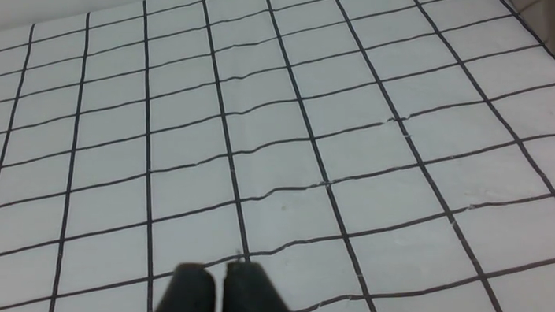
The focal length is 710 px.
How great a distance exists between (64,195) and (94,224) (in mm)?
36

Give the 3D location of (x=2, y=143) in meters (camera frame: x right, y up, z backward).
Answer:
(-0.174, 0.008, -0.436)

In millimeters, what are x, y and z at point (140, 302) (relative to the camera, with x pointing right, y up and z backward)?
(-62, -67, -321)

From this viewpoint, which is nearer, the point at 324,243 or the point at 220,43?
the point at 324,243

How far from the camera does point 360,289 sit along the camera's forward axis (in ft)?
1.011

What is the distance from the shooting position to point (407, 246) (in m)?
0.323

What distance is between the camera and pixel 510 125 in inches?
14.79

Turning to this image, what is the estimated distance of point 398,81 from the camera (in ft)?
1.385

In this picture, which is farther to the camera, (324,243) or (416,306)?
(324,243)

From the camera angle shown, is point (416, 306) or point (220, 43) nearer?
point (416, 306)

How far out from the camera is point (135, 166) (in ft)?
1.308

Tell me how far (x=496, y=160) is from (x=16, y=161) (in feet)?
0.888

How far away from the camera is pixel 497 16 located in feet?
1.507

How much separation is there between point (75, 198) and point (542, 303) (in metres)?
0.235

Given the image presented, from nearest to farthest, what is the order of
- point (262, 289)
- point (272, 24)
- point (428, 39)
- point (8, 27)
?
point (262, 289) → point (428, 39) → point (272, 24) → point (8, 27)

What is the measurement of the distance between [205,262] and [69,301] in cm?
6.6

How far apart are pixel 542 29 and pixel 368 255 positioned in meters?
0.179

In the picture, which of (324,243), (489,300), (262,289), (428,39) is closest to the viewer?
(262,289)

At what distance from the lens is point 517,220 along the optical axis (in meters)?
0.326

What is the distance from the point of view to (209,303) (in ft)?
0.326

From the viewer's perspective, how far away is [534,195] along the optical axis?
1.102 feet

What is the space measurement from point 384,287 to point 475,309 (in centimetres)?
3.6

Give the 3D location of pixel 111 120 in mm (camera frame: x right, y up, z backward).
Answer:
(-104, 22, -438)
